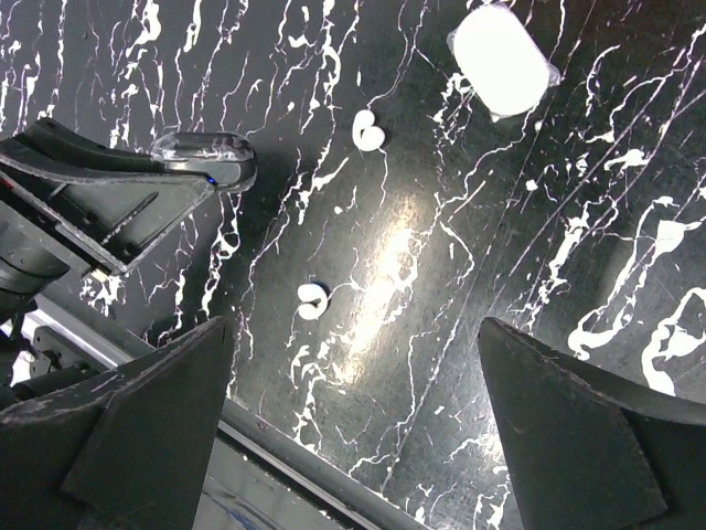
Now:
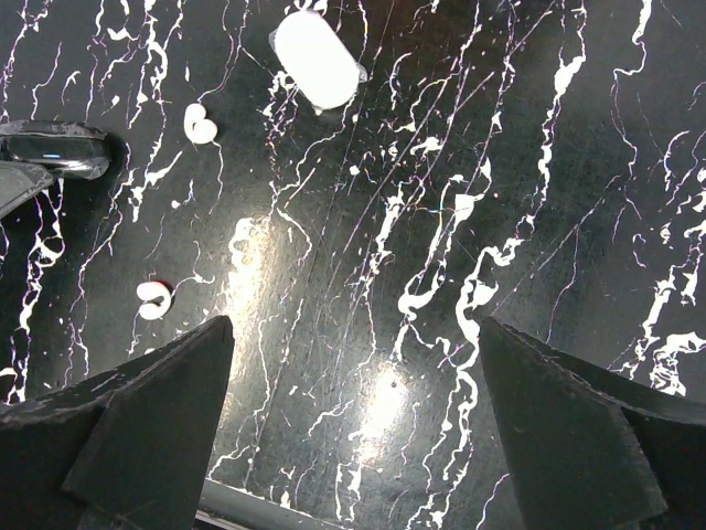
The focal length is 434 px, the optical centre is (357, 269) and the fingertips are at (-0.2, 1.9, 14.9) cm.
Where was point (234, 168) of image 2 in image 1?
[398, 177]
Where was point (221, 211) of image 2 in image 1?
[381, 220]
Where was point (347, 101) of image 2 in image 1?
[531, 107]
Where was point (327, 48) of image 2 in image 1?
[513, 45]
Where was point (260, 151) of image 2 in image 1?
[427, 160]
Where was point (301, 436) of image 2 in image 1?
[443, 458]
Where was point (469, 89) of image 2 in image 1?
[697, 89]
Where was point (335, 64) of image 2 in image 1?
[522, 64]
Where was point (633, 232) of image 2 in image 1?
out of view
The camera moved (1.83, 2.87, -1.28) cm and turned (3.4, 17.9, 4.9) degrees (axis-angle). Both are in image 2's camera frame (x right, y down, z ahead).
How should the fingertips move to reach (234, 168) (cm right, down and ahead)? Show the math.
Match in image 1: (398, 177)
Lens distortion: small
With the camera's turn undone = (398, 177) rotated by (-3.4, -17.9, -4.9) degrees = (254, 205)
Parallax in y = 205 - 168 = 37 px
Pixels from centre = 205 - 269 = -64 px
Depth = (focal length * move down - pixels from centre * move ahead) / parallax = (434 * 2.87 - (-64) * (-1.28)) / 37 = (1245.58 - 81.92) / 37 = 1163.66 / 37 = 31.5 cm
Right of the camera = (x - centre x) * depth / focal length = (234 - 357) * 31.5 / 434 = -8.9 cm
Down from the camera = (y - centre y) * depth / focal length = (168 - 269) * 31.5 / 434 = -7.3 cm
From the fingertips = (right, down, depth) - fingertips = (-8.9, -7.3, 31.5) - (-0.2, 1.9, 14.9) = (-8.7, -9.2, 16.6) cm
Between the fingers? no
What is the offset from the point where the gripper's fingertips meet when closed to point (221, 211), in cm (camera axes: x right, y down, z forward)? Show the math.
Match in image 1: (381, 220)
Lens distortion: small
With the camera's turn undone = (381, 220) rotated by (-3.4, -17.9, -4.9) degrees = (240, 249)
Parallax in y = 249 - 211 = 38 px
Pixels from centre = 249 - 269 = -20 px
Depth = (focal length * move down - pixels from centre * move ahead) / parallax = (434 * 2.87 - (-20) * (-1.28)) / 38 = (1245.58 - 25.6) / 38 = 1219.98 / 38 = 32.1 cm
Right of the camera = (x - centre x) * depth / focal length = (221 - 357) * 32.1 / 434 = -10.1 cm
Down from the camera = (y - centre y) * depth / focal length = (211 - 269) * 32.1 / 434 = -4.3 cm
From the fingertips = (right, down, depth) - fingertips = (-10.1, -4.3, 32.1) - (-0.2, 1.9, 14.9) = (-9.9, -6.2, 17.2) cm
Between the fingers? no
